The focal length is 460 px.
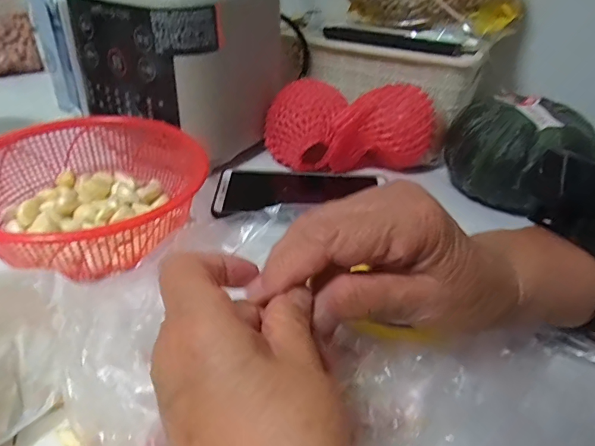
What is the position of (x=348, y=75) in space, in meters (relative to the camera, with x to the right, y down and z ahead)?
(0.057, -0.163, 0.508)

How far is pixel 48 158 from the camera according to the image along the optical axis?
388 millimetres

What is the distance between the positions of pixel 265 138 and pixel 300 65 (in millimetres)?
121

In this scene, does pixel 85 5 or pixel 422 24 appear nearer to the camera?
pixel 85 5

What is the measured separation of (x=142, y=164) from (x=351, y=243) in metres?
0.284

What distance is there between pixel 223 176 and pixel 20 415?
253 mm

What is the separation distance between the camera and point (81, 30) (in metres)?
0.392

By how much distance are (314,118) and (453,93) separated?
158 millimetres

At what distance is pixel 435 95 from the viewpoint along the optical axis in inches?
18.92

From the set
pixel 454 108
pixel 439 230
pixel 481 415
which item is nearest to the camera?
pixel 439 230

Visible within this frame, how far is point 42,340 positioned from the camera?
23.6 centimetres

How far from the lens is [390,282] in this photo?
20.0 cm

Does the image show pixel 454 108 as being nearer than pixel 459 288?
No

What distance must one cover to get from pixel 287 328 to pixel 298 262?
3.0 centimetres

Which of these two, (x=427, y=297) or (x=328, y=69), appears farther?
(x=328, y=69)

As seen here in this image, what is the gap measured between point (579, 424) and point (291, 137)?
0.991 feet

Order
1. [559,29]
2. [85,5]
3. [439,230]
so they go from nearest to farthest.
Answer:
[439,230] < [85,5] < [559,29]

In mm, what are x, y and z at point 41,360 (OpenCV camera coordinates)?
(-132, 71, 233)

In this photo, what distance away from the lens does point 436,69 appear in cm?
45.8

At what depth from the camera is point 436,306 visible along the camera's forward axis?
0.666 ft

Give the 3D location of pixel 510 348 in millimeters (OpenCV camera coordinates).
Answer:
(123, 73, 263)

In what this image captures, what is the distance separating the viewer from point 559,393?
24.6 centimetres
